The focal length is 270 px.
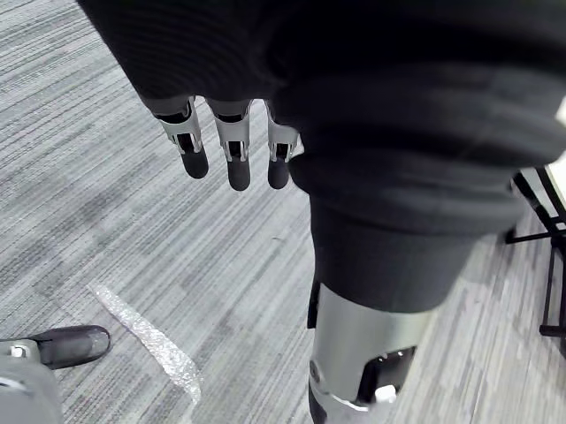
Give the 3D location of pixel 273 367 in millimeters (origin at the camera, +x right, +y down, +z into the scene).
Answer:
(-37, 340, 624)

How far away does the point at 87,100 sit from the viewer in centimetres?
58.9

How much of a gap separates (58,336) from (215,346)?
0.900 ft

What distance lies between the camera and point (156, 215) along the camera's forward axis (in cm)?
59.1

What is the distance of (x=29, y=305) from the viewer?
0.465m

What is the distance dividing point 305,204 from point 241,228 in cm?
20.8

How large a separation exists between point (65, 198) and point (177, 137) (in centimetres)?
54.4

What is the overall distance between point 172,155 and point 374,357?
673 mm

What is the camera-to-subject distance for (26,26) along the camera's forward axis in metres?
0.571

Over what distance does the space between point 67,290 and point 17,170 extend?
0.248 m

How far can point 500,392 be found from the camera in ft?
3.406

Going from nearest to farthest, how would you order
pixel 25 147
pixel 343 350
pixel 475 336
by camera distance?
1. pixel 343 350
2. pixel 25 147
3. pixel 475 336

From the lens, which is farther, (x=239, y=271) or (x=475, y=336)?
(x=475, y=336)

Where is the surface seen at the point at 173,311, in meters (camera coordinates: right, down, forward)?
(-0.245, 0.192, 0.567)

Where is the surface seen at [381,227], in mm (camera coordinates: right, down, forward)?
(17, 1, 50)

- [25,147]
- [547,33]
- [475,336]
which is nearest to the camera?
[547,33]

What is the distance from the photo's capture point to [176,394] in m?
0.538

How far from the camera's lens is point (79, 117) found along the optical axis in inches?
22.62

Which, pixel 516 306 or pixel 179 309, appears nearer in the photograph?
pixel 179 309

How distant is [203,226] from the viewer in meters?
0.632

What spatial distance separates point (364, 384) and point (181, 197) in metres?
0.627

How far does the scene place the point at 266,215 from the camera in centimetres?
71.2
